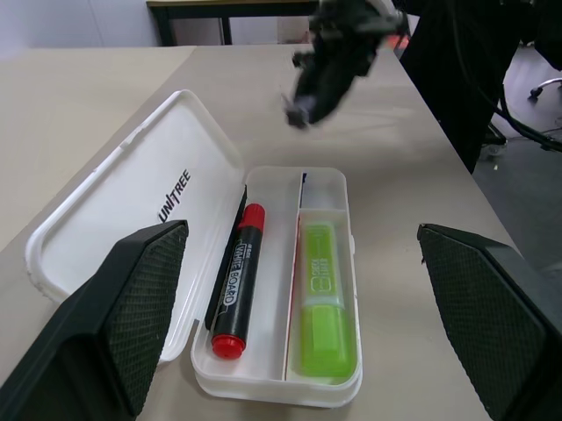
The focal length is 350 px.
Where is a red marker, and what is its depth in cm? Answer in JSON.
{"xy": [234, 303], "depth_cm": 19.0}
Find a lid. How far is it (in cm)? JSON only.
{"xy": [176, 168], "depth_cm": 21.1}
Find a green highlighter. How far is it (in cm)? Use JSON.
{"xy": [327, 357], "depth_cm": 16.8}
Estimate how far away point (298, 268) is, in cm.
22.0
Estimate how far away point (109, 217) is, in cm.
15.5
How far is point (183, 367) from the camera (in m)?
0.176
